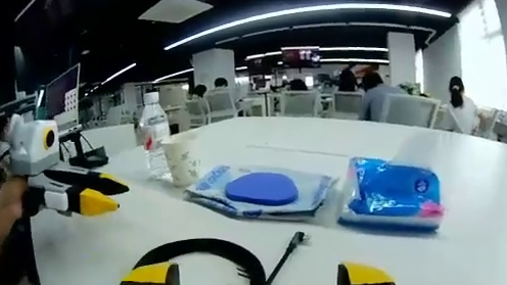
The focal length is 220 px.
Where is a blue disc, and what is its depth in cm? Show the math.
Position in the image: (265, 189)
Endpoints: (225, 189), (296, 189)
Span in the image = 296 - 225 = 71 px
True span ≈ 10.9 cm
Depth = focal length · true span / span in the image = 220 · 10.9 / 71 = 33.8 cm
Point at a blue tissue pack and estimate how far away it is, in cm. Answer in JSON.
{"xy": [387, 194], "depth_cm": 21.7}
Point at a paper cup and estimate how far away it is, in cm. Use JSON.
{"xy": [183, 160], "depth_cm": 36.2}
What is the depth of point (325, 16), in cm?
398.1
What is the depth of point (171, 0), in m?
2.377
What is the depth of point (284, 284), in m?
0.169
